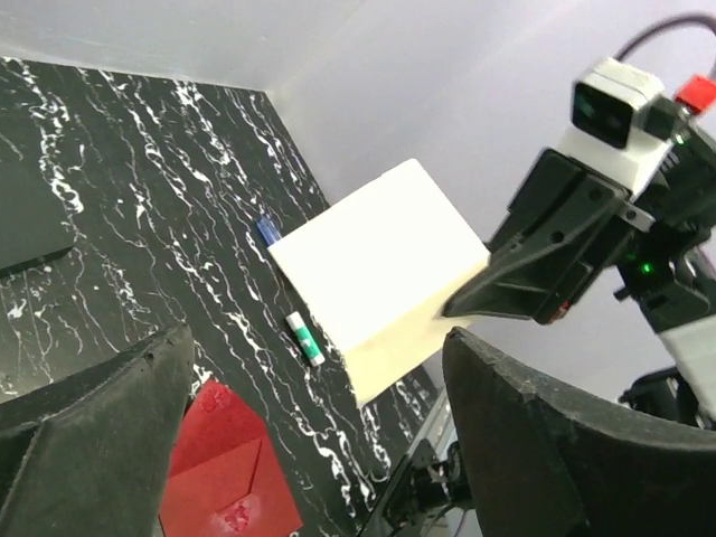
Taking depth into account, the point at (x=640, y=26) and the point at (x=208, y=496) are 872 millimeters apart.
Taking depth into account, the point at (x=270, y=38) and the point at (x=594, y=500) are 897 millimeters apart.
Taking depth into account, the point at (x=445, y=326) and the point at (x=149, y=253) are 390 millimeters apart.
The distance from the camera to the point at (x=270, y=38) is 832 millimeters.
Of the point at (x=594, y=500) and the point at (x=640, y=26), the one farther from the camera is the point at (x=640, y=26).
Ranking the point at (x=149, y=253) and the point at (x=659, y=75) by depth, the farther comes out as the point at (x=659, y=75).
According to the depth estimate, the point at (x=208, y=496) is 471 millimeters from the camera.
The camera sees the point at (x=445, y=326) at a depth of 313 millimeters.
